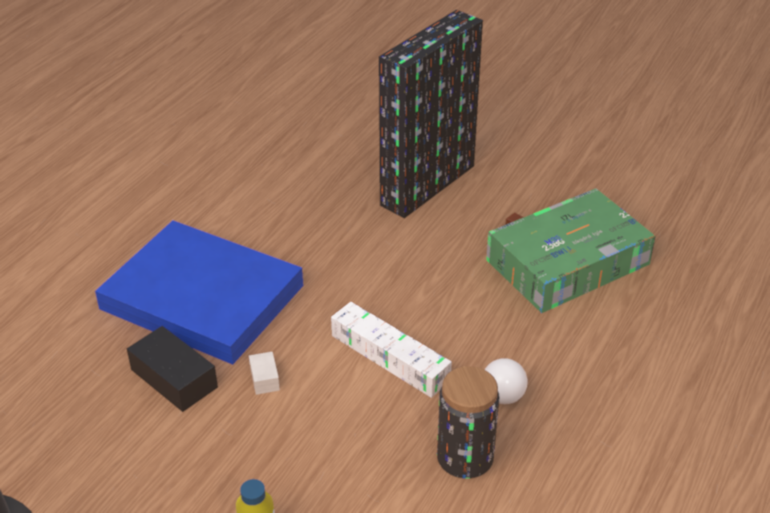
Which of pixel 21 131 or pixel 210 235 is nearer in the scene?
pixel 210 235

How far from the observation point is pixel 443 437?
145.1 cm

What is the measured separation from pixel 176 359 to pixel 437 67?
623 mm

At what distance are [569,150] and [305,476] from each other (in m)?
0.880

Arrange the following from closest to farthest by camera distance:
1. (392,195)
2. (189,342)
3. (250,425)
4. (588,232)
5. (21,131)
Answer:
(250,425), (189,342), (588,232), (392,195), (21,131)

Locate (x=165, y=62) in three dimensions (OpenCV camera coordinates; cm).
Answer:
(-45.6, -40.3, 230.7)

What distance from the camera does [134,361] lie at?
5.295ft

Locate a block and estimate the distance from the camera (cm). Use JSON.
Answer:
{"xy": [264, 373], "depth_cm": 159.8}

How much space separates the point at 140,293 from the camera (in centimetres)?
170.7

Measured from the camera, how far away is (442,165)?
6.340 feet

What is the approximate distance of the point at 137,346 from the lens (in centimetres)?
161.2

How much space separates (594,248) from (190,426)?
684mm

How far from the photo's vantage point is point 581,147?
2072mm

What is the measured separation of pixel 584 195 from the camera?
185.6 cm

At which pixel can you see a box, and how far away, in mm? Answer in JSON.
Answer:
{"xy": [428, 111], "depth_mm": 1822}

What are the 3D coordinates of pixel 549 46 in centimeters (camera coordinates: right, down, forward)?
(34.8, -44.5, 235.2)

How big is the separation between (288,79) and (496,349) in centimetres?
85.0

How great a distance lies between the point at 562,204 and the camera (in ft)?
6.031
